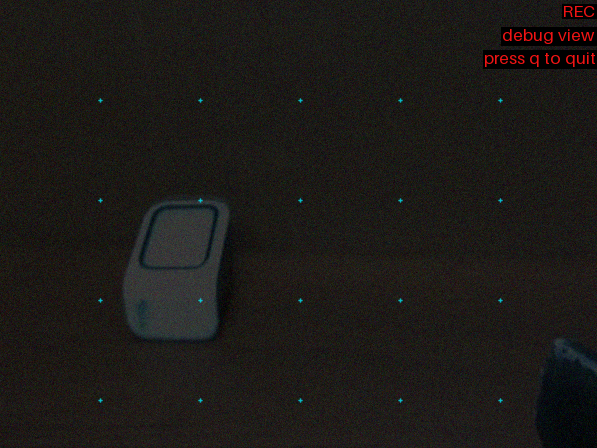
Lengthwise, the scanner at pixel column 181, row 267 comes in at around 0.144 m.
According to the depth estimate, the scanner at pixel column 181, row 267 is 0.589 m from the camera.
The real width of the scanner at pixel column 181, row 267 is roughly 0.098 m.
